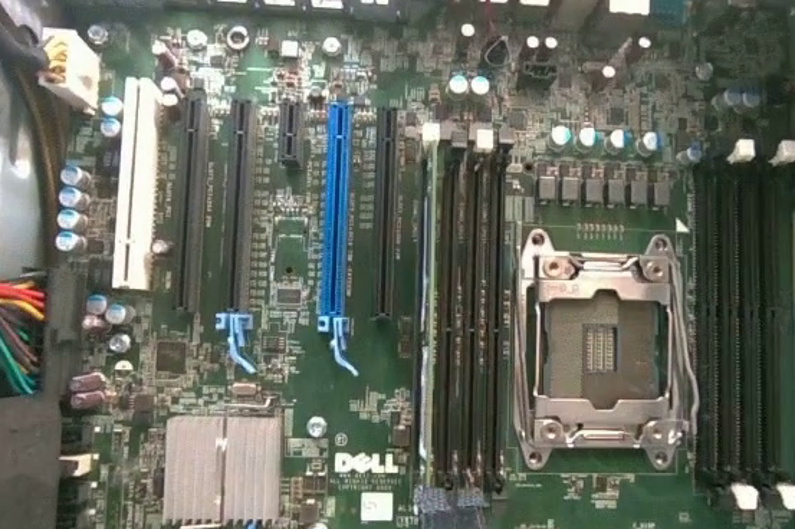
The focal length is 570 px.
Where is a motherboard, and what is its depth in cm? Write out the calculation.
Position in the image: (417, 281)
Edge pixels: (84, 322), (755, 310)
Size in pixels = √((755 − 84)² + (322 − 310)²) = 671 px
True size ≈ 28.4 cm
Depth = focal length × true size ÷ size in pixels = 570 × 28.4 ÷ 671 = 24.1 cm
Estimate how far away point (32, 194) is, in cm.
22.8
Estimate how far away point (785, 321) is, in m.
0.254
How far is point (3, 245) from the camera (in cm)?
21.3
